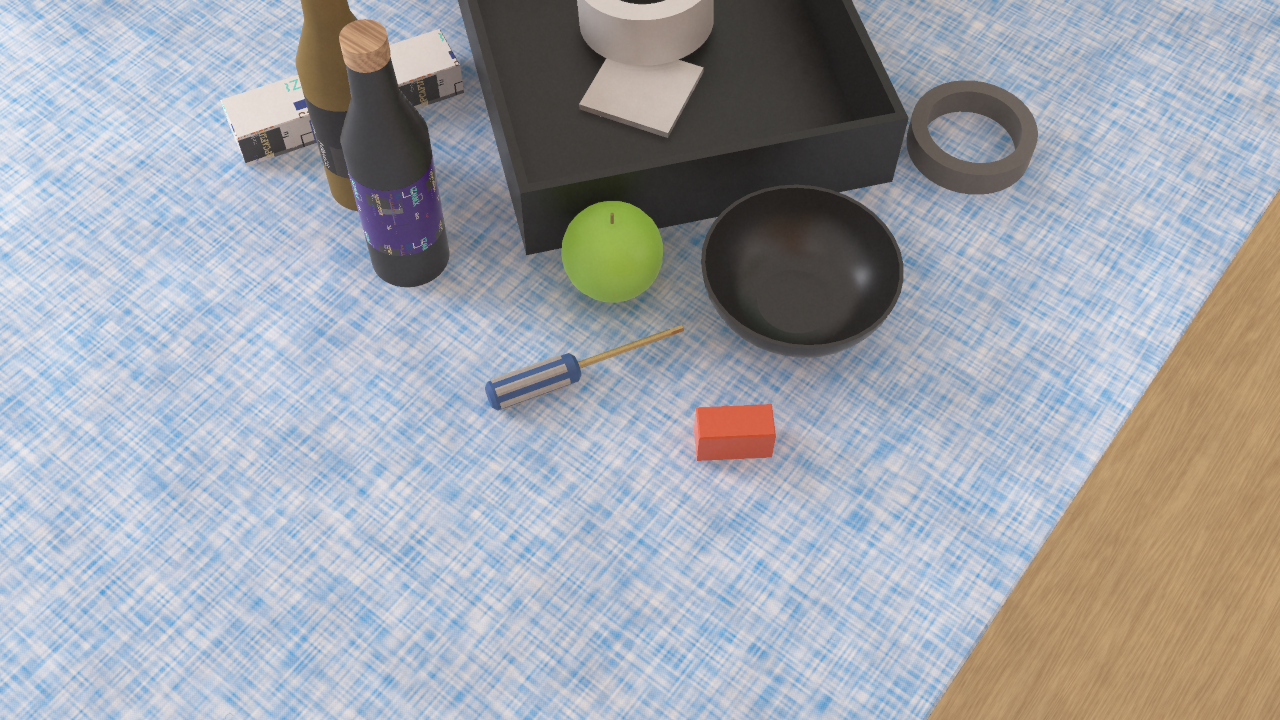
* **true width of the tile located at (642, 94) (cm):** 7.9
